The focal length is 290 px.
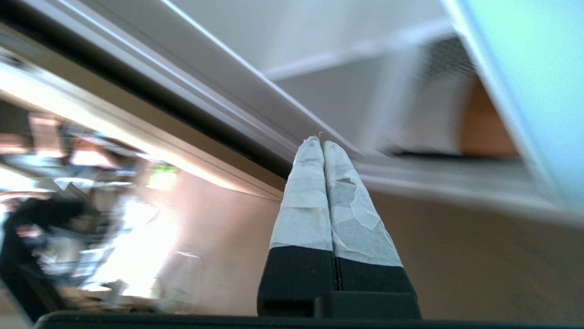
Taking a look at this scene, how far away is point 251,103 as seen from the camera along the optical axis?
802 mm

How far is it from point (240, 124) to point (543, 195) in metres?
0.766

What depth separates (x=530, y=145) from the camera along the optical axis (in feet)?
1.520

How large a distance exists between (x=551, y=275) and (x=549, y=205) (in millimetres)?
155

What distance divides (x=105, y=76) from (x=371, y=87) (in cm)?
81.3

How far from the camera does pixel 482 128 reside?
2.125 feet

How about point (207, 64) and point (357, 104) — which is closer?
point (207, 64)

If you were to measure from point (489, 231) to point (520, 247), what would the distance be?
2.91 inches

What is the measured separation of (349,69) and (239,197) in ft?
3.252

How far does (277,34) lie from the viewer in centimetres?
76.9

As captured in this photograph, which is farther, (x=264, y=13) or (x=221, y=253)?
(x=221, y=253)

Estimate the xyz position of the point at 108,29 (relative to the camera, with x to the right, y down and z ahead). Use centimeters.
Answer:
(-37.8, -28.0, 59.6)

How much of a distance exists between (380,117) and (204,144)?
0.622 m

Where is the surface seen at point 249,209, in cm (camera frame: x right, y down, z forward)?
(-22.8, 23.0, 154.9)

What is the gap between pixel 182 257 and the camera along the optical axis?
191.6cm

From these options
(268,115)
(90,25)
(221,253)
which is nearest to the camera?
(90,25)

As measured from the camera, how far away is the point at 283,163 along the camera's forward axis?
1056mm

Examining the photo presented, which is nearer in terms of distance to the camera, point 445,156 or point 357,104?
point 445,156

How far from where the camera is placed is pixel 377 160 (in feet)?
3.300

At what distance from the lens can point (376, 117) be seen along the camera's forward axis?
1.073 m

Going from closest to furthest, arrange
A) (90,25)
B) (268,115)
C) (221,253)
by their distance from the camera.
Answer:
(90,25) → (268,115) → (221,253)

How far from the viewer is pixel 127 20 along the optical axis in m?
0.608

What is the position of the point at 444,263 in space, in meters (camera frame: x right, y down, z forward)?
(0.414, 0.268, 0.798)
